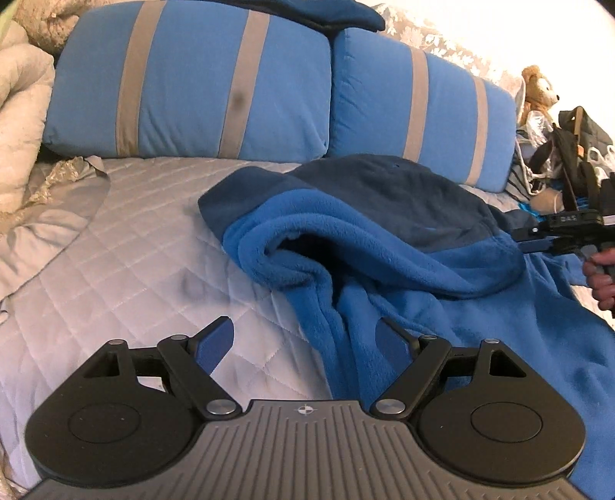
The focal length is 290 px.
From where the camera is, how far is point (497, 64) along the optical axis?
1.988ft

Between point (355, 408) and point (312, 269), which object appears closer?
point (355, 408)

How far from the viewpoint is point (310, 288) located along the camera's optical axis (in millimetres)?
210

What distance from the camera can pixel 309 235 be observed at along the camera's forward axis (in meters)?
0.21

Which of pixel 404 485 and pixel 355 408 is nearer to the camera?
pixel 404 485

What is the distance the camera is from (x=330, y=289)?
0.699 feet

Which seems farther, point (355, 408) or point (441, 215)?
point (441, 215)

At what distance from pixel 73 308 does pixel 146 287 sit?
7.6cm

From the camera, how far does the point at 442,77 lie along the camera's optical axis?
1.677ft

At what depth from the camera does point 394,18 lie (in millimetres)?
513

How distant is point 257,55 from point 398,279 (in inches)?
17.48

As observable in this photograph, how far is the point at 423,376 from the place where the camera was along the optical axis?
0.07 m

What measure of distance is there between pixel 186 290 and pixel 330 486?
0.23m

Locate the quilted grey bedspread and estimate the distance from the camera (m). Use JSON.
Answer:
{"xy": [127, 246], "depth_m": 0.265}

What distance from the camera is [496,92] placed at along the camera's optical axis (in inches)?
22.08

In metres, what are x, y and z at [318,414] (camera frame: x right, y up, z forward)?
(0.002, -0.036, 0.058)

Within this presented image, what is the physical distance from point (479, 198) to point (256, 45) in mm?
515

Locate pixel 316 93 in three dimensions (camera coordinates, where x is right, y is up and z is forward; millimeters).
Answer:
(15, 310, 480)

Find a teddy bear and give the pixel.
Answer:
(538, 89)
